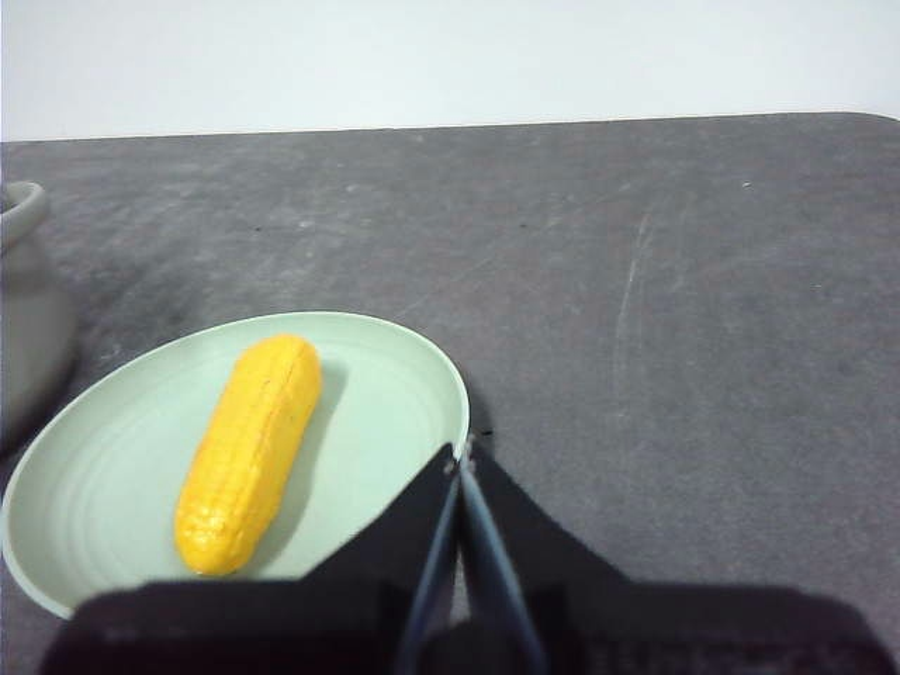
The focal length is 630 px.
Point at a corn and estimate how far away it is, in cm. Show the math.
Pixel: (229, 499)
Edges: (203, 437), (288, 469)
Apparent span = sqrt((288 - 203)^2 + (469 - 437)^2) = 91 px
Actual span: about 3.8 cm
Distance from the camera = focal length * actual span / apparent span = 630 * 3.8 / 91 = 26.3 cm
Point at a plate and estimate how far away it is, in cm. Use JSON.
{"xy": [94, 485], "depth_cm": 29.3}
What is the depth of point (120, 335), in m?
0.415
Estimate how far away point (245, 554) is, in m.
0.241
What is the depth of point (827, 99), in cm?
70.0
